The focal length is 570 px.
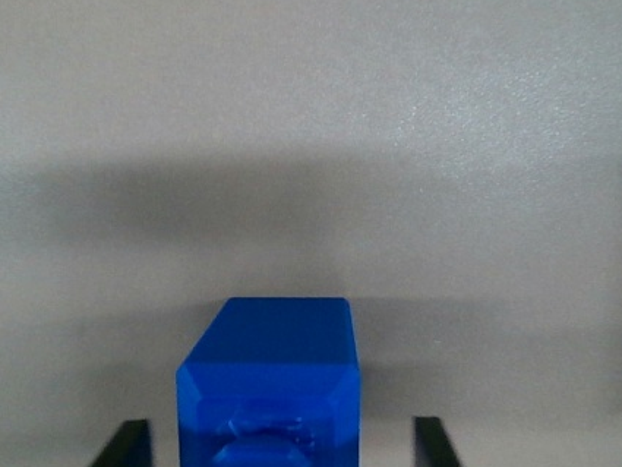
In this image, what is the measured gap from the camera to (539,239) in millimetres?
200

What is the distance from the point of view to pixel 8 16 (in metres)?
0.196

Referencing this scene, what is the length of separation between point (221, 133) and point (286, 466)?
11.7 cm

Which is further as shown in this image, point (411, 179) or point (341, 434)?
point (411, 179)

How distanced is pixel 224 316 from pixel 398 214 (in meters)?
0.071

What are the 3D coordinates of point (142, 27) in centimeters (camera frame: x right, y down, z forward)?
(-5.8, -7.2, 19.6)

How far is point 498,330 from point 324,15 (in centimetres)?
12.8

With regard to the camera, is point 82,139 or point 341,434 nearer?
point 341,434

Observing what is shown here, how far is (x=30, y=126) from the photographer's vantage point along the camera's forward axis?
20.1 cm

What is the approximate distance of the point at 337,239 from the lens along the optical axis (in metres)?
0.203

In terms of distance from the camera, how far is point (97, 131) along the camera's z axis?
0.201m

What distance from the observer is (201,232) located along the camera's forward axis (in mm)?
204

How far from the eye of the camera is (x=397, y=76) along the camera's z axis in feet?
0.640

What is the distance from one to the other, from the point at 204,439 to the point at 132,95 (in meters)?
0.122

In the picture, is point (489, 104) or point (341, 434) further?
point (489, 104)

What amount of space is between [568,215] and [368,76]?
8.7 centimetres

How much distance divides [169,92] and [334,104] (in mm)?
58

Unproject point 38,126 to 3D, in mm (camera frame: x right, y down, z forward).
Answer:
(-97, -38, 201)

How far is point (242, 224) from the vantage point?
203mm

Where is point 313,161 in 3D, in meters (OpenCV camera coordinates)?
(0.001, -0.025, 0.200)

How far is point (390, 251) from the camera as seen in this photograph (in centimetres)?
20.3
